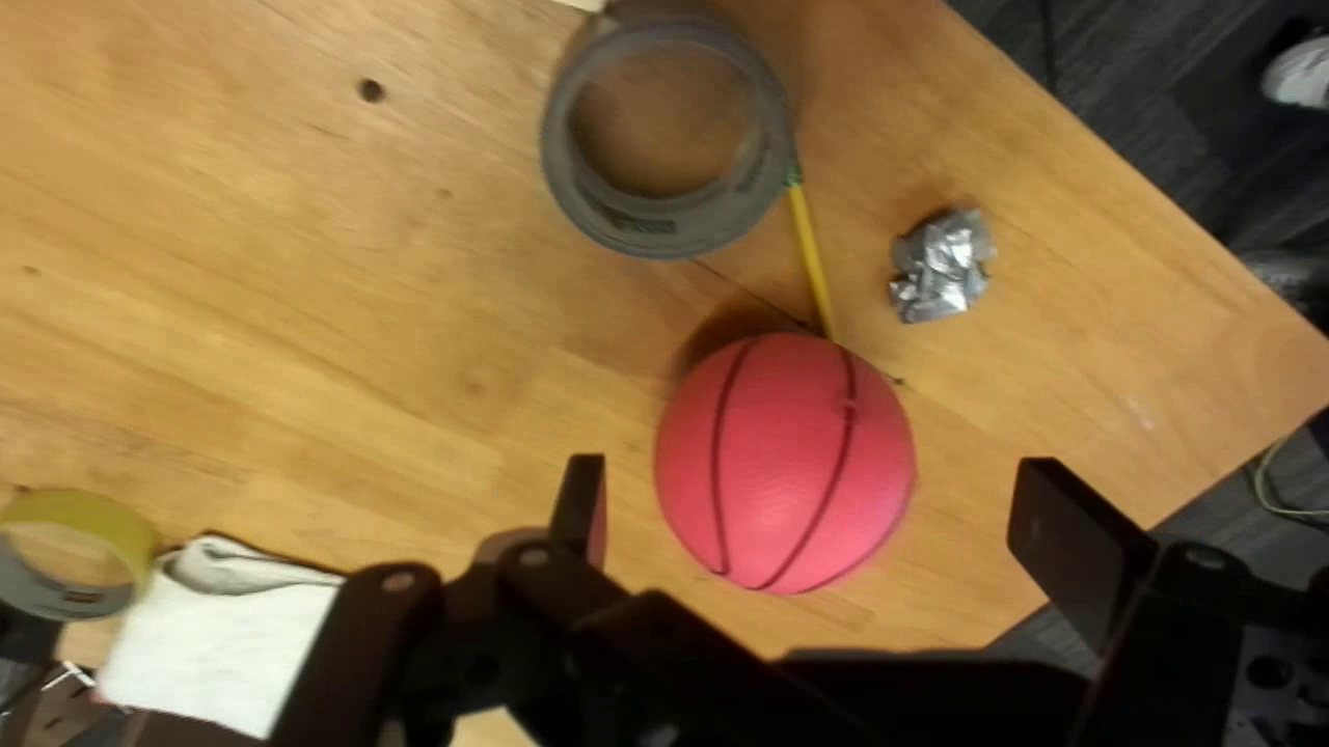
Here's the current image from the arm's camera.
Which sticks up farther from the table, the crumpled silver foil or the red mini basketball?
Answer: the red mini basketball
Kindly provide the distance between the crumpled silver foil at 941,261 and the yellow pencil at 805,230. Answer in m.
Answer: 0.06 m
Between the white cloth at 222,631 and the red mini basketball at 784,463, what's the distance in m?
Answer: 0.38 m
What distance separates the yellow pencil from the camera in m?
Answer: 0.34 m
